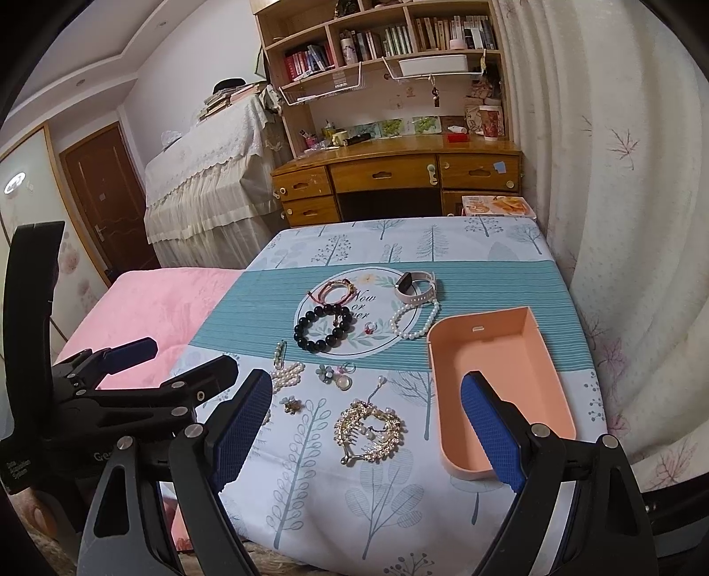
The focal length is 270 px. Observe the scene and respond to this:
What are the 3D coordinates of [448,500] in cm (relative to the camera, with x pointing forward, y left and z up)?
(20.0, -7.8, -18.6)

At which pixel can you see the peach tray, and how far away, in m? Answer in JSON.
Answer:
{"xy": [501, 355], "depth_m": 0.306}

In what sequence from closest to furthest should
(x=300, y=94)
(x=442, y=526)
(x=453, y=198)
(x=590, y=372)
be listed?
(x=442, y=526), (x=590, y=372), (x=453, y=198), (x=300, y=94)

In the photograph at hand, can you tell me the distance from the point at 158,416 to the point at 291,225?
4.950 ft

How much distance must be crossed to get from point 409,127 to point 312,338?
152.3cm

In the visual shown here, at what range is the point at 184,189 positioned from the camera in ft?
4.831

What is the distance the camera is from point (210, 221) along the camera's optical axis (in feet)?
4.815

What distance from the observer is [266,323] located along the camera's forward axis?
17.73 inches

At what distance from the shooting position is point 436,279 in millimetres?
445

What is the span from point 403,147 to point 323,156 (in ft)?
1.423

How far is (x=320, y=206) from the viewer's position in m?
1.315

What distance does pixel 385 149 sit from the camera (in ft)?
3.597

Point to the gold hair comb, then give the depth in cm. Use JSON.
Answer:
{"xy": [370, 430], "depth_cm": 27.6}

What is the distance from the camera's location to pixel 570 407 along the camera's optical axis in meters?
0.228

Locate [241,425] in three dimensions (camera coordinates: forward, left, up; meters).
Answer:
(0.081, 0.044, -0.043)

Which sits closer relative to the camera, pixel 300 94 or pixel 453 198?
pixel 453 198

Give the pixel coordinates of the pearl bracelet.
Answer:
[414,321]

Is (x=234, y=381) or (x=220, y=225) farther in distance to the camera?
(x=220, y=225)

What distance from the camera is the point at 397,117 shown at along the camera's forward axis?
134.9 cm

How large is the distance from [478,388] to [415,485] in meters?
0.186
